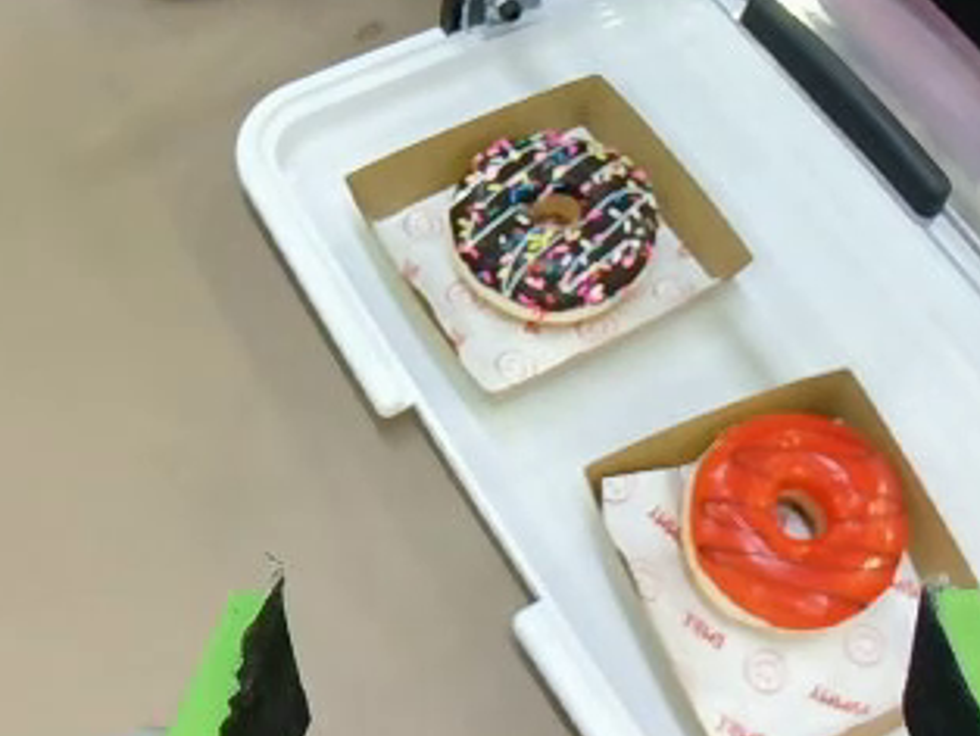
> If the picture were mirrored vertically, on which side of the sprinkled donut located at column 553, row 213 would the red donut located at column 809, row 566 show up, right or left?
Right.
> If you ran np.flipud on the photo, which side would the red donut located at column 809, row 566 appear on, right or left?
Right.
